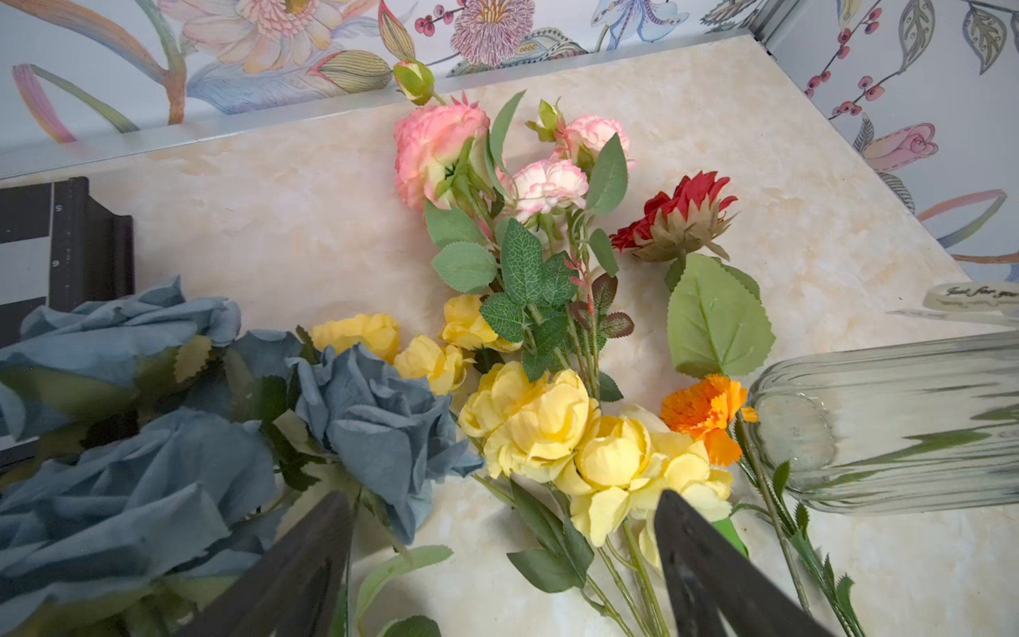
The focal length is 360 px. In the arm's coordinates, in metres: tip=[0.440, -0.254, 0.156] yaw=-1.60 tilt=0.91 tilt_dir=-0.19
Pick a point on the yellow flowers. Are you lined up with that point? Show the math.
Yellow flowers: pixel (541, 431)
Spot straight below the gripper: (461, 497)
Error right in the image: about 0.032 m
Error up in the image: about 0.029 m
Image right, in the arm's axes = (cos(yaw), sin(yaw)) = (cos(-1.60), sin(-1.60)) = (-0.029, -1.000)
Image up, in the arm's axes = (-sin(yaw), cos(yaw)) = (1.000, -0.029)
Move = error right * image right + error up * image up = 0.032 * (-0.029, -1.000) + 0.029 * (1.000, -0.029) = (0.028, -0.033) m
New position = tip + move = (0.440, -0.254) + (0.028, -0.033) = (0.468, -0.287) m
Length of the move = sqrt(0.028^2 + (-0.033)^2) = 0.043 m
Lined up (within 0.02 m)? 0.043 >= 0.02, so no
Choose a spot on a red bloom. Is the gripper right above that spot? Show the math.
Red bloom: pixel (678, 215)
Spot straight below the gripper: (461, 497)
Error right in the image: about 0.142 m
Error up in the image: about 0.170 m
Image right, in the arm's axes = (cos(yaw), sin(yaw)) = (cos(-1.60), sin(-1.60)) = (-0.029, -1.000)
Image up, in the arm's axes = (-sin(yaw), cos(yaw)) = (1.000, -0.029)
Move = error right * image right + error up * image up = 0.142 * (-0.029, -1.000) + 0.170 * (1.000, -0.029) = (0.166, -0.147) m
New position = tip + move = (0.440, -0.254) + (0.166, -0.147) = (0.606, -0.401) m
Length of the move = sqrt(0.166^2 + (-0.147)^2) = 0.222 m
Lined up (within 0.02 m)? 0.222 >= 0.02, so no
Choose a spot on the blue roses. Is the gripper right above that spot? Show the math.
Blue roses: pixel (358, 419)
Spot straight below the gripper: (461, 497)
Error right in the image: about -0.049 m
Error up in the image: about 0.028 m
Image right, in the arm's axes = (cos(yaw), sin(yaw)) = (cos(-1.60), sin(-1.60)) = (-0.029, -1.000)
Image up, in the arm's axes = (-sin(yaw), cos(yaw)) = (1.000, -0.029)
Move = error right * image right + error up * image up = -0.049 * (-0.029, -1.000) + 0.028 * (1.000, -0.029) = (0.029, 0.048) m
New position = tip + move = (0.440, -0.254) + (0.029, 0.048) = (0.469, -0.206) m
Length of the move = sqrt(0.029^2 + 0.048^2) = 0.056 m
Lined up (within 0.02 m)? 0.056 >= 0.02, so no
